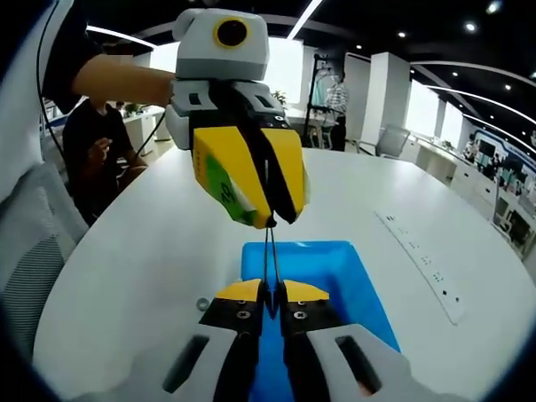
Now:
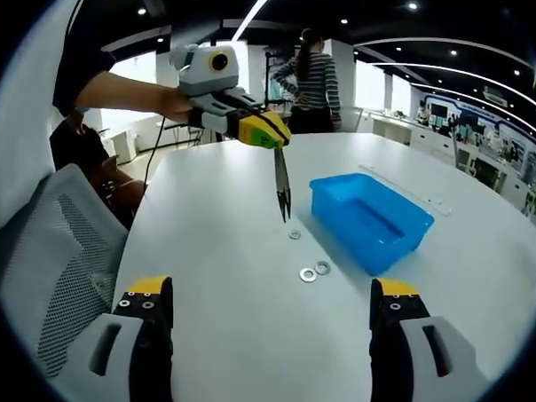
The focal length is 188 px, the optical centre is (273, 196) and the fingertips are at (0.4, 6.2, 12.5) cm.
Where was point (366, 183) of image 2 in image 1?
[346, 257]
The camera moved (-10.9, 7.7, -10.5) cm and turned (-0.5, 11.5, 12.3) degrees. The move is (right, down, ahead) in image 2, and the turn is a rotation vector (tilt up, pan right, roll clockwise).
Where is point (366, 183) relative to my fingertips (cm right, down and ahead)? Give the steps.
In image 1: (346, 257)
Lens distortion: too large to triangulate
Estimated depth ≈ 31.0 cm
Right of the camera ≈ 16.7 cm
Down from the camera ≈ -2.4 cm
Offset = (right, down, depth) − fingertips = (16.7, -2.4, 31.0) − (0.4, 6.2, 12.5) = (16.3, -8.6, 18.5) cm
If I closed now, would that point be between the fingertips? no
